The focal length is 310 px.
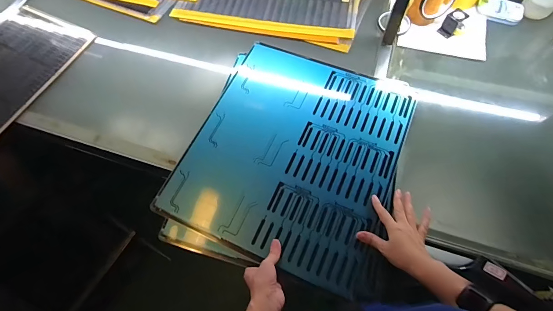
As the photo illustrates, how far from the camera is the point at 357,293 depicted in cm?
57.1

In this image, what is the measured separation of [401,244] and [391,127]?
10.85 inches

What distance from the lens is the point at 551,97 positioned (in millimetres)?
751

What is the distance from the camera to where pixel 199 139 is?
28.15 inches

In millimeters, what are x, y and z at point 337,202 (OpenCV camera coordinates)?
(124, 95, 641)

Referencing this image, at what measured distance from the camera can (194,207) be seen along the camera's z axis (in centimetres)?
65.2

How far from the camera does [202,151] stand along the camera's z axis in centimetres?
69.9

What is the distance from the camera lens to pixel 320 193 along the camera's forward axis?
0.651 metres

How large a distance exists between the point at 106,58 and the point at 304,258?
2.502 feet

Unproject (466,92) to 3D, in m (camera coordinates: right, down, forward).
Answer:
(0.456, -0.150, 0.746)

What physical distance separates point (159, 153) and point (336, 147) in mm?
403

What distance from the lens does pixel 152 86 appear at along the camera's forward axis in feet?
2.774

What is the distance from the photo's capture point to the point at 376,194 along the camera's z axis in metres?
0.642

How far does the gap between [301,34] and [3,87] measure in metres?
0.813

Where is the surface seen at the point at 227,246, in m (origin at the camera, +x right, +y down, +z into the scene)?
(-0.096, 0.177, 0.616)

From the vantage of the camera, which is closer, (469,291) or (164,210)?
(469,291)

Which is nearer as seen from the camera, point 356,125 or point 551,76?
point 356,125

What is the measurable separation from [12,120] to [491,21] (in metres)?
1.295

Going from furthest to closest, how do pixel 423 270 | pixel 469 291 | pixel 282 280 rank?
pixel 282 280, pixel 423 270, pixel 469 291

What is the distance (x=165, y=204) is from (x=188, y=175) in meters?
0.076

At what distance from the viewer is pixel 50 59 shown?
85.8 centimetres

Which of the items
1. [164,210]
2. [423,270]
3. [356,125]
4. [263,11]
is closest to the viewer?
[423,270]
